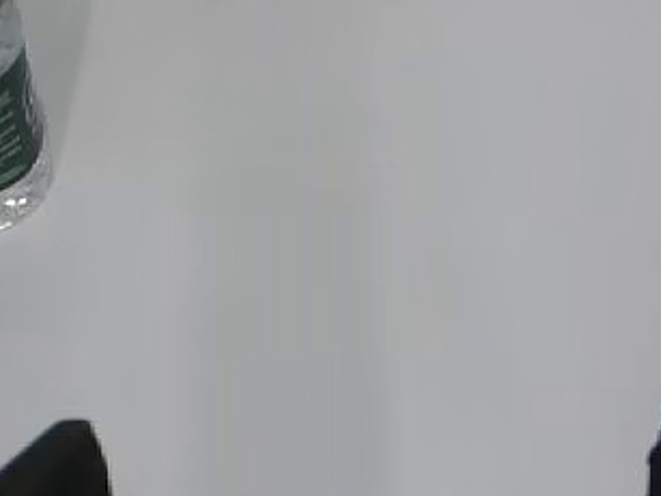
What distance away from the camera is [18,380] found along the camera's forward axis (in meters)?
0.374

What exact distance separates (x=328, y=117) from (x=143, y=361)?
0.472 ft

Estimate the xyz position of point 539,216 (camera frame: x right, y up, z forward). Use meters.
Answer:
(0.087, 0.013, 0.438)

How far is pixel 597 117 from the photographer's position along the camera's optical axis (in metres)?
0.477

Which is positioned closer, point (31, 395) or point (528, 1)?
point (31, 395)

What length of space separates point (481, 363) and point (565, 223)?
0.269ft

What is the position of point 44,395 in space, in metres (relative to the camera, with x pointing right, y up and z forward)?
(-0.098, -0.051, 0.371)

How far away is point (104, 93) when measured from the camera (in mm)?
463

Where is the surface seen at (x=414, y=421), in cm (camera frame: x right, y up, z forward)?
(3.0, -6.2, 37.4)

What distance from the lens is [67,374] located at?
1.234 ft

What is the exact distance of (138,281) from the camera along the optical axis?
0.403 metres

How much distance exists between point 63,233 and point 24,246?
1.5cm

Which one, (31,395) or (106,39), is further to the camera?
(106,39)

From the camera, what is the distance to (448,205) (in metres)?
0.438

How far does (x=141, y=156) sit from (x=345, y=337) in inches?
4.71

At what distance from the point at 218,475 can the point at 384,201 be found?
13.8 centimetres

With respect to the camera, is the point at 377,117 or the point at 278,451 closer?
the point at 278,451

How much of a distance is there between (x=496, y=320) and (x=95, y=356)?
14.9 centimetres

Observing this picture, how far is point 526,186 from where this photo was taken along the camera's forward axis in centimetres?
44.8

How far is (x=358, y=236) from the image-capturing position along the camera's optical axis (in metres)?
0.424

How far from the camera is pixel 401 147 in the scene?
45.6 cm
